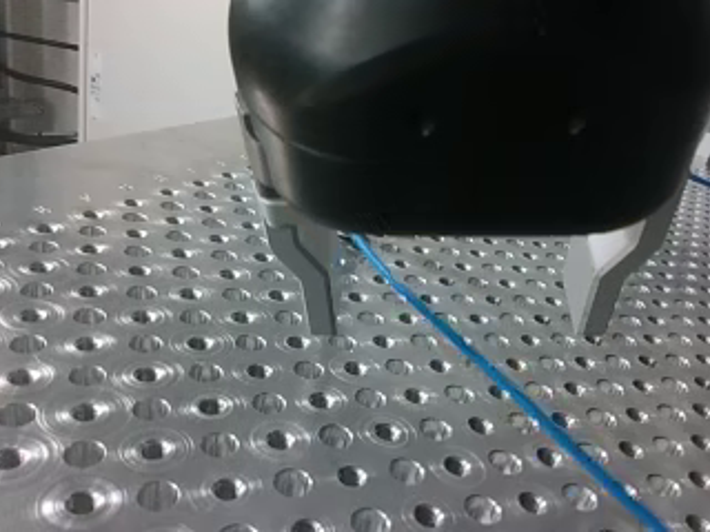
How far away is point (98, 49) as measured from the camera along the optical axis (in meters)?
1.561

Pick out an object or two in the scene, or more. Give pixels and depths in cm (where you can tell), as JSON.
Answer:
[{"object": "blue cable", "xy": [484, 366]}, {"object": "perforated counter", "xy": [96, 366], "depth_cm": 17.8}]

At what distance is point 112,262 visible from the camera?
228 millimetres

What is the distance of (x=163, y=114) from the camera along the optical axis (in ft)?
5.021

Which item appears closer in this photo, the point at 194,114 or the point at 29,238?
the point at 29,238

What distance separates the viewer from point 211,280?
23.0cm

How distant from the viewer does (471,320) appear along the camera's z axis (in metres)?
0.241

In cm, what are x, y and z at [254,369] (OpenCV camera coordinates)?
(-2.8, 2.9, 19.0)

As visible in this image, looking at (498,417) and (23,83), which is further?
(23,83)

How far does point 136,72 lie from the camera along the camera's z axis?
1.528 metres

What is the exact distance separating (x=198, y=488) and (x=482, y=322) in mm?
130

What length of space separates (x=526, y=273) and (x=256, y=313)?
12.9 centimetres

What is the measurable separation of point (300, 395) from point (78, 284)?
8.0cm

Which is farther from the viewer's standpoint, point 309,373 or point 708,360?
point 708,360

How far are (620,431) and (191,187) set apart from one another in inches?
7.94

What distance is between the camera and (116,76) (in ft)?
5.124

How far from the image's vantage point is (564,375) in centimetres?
21.7

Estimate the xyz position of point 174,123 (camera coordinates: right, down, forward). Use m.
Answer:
(-0.393, -0.312, 1.523)
